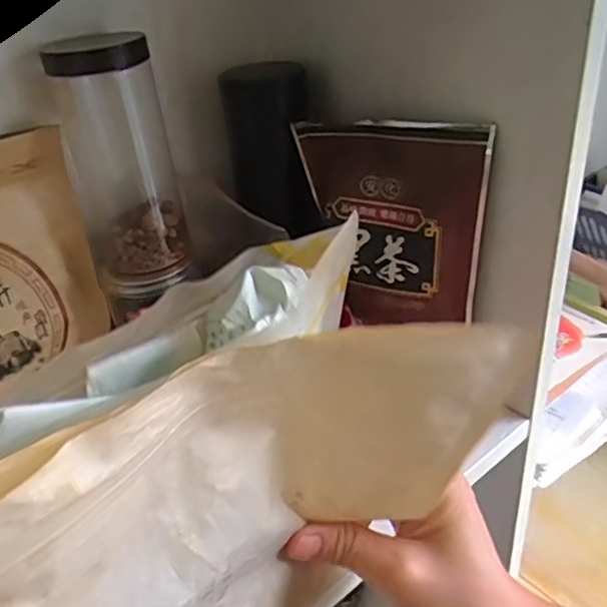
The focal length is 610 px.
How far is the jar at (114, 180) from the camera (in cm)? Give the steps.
Endpoints: (88, 34), (145, 295)
True span ≈ 18.7 cm
Span in the image = √((145 - 88)² + (295 - 34)²) = 267 px
Depth = focal length · true span / span in the image = 610 · 18.7 / 267 = 42.7 cm
